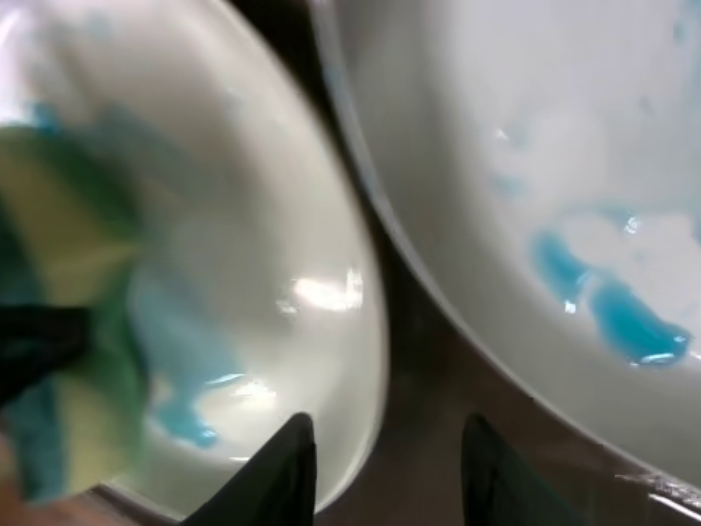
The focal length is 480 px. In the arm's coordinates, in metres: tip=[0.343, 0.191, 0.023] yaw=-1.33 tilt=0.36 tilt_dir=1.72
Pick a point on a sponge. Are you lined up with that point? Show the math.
Sponge: at (31, 202)
Going straight down, the gripper lands at: (432, 350)
Error right in the image ≈ -0.107 m
Error up in the image ≈ 0.034 m
Image right, in the arm's axes = (cos(yaw), sin(yaw)) = (cos(-1.33), sin(-1.33)) = (0.238, -0.971)
Image up, in the arm's axes = (-sin(yaw), cos(yaw)) = (0.971, 0.238)
Move = error right × image right + error up × image up = -0.107 × (0.238, -0.971) + 0.034 × (0.971, 0.238) = (0.008, 0.112) m
Goal = tip + move = (0.343, 0.191) + (0.008, 0.112) = (0.351, 0.303) m
Length of the move = √(0.008² + 0.112²) = 0.112 m
Lined up (within 0.02 m)? 0.112 ≥ 0.02, so no
